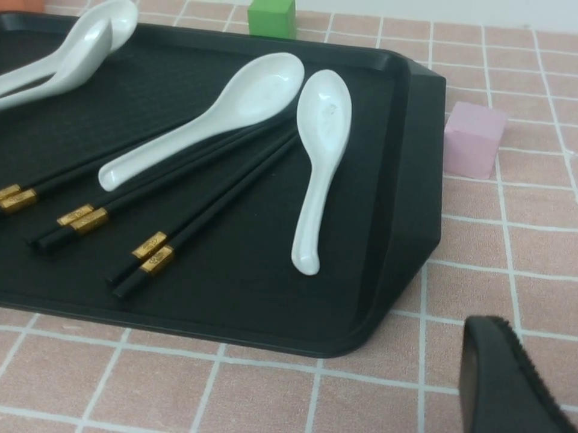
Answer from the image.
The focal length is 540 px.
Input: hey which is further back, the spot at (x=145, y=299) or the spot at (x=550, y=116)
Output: spot at (x=550, y=116)
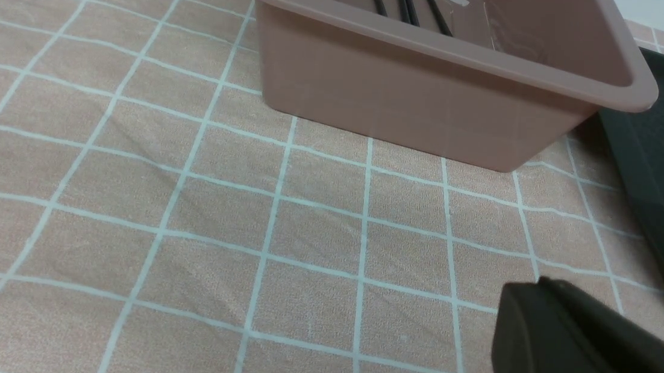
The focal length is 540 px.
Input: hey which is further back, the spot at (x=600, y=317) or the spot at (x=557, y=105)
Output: spot at (x=557, y=105)
